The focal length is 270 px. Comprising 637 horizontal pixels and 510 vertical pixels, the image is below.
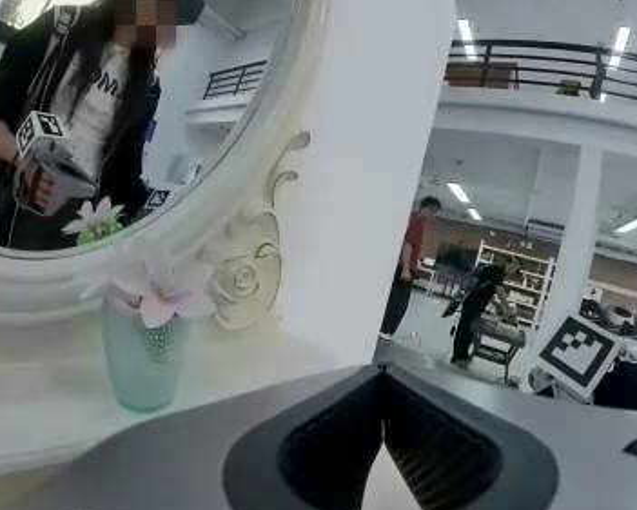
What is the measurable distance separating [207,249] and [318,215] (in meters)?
0.200

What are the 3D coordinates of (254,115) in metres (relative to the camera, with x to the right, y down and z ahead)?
(-0.088, -0.177, 0.334)

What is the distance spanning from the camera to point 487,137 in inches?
88.59

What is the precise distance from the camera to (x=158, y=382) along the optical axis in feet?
0.755

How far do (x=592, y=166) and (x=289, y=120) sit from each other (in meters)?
2.641

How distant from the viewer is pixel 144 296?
0.184m

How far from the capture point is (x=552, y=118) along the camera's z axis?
1.715 m

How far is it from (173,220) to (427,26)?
817 millimetres

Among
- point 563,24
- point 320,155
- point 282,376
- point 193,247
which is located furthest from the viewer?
point 563,24

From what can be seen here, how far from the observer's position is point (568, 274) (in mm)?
1654

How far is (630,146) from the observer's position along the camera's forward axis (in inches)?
49.69

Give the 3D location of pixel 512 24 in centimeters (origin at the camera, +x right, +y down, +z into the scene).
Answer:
(261.9, -338.4, 249.4)

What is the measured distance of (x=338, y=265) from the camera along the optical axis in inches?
22.39

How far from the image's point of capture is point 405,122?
64.7cm

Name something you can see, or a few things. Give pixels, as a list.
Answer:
- oval ornate mirror (48, 39)

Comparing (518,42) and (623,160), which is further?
(518,42)

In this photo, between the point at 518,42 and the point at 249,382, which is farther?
the point at 518,42

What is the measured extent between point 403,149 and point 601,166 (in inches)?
90.06
